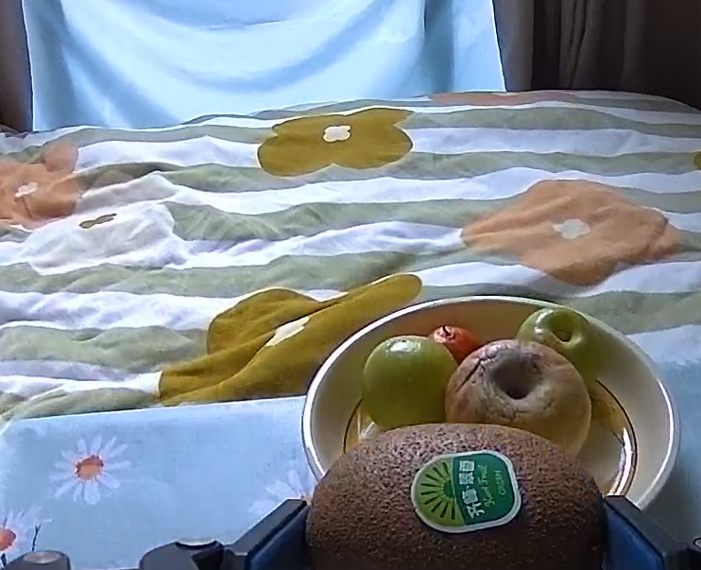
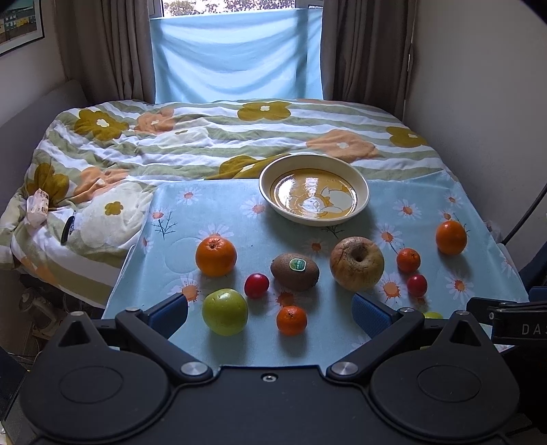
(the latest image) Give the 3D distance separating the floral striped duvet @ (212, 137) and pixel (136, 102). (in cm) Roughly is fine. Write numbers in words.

Seventy-eight centimetres

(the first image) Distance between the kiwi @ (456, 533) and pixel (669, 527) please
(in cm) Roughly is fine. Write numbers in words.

Twenty-five centimetres

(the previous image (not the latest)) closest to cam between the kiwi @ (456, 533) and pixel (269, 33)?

The kiwi @ (456, 533)

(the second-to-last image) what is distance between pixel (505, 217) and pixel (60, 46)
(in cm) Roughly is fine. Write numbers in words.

One hundred eighteen centimetres

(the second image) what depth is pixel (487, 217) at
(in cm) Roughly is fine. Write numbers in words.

Seventy-six centimetres

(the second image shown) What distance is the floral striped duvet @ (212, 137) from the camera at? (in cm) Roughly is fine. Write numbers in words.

One hundred centimetres

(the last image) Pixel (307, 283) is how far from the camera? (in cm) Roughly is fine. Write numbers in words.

Thirty-two centimetres

